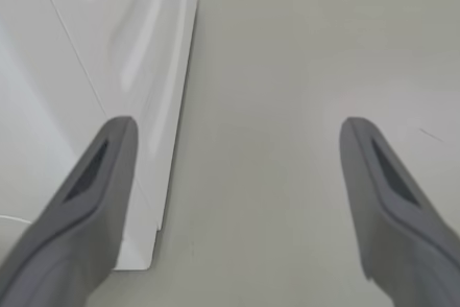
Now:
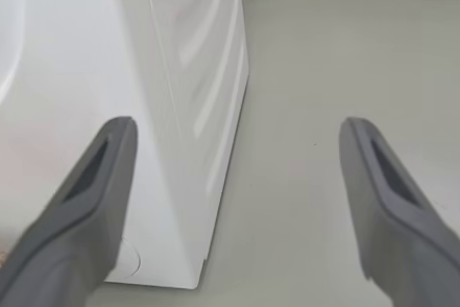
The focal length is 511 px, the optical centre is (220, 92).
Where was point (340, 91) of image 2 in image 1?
[304, 10]
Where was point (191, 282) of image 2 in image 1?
[143, 262]
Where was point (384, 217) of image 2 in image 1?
on the gripper
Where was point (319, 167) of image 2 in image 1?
[286, 103]
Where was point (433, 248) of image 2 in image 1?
on the gripper
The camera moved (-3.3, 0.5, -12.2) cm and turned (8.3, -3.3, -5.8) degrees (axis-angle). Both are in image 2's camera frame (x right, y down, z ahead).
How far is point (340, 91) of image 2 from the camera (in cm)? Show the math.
Same point in image 1: (304, 10)
Lens distortion: small
Corrected for the turn = (304, 10) rotated by (-8.3, 3.3, 5.8) degrees = (338, 94)
Parallax in y = 94 − 91 = 3 px, too small to triangulate
Depth ≈ 88.2 cm
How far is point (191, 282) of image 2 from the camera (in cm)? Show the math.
Same point in image 1: (143, 262)
Lens distortion: small
Corrected for the turn = (143, 262) rotated by (-8.3, 3.3, 5.8) degrees = (148, 339)
Parallax in y = 339 − 282 = 57 px
Pixels from centre = 339 − 92 = 247 px
Depth = (focal length × move down − pixels from centre × move ahead) / parallax = (511 × 0.5 − 247 × (-12.2)) / 57 = (255.5 − (-3013.4)) / 57 = 3268.9 / 57 = 57.3 cm
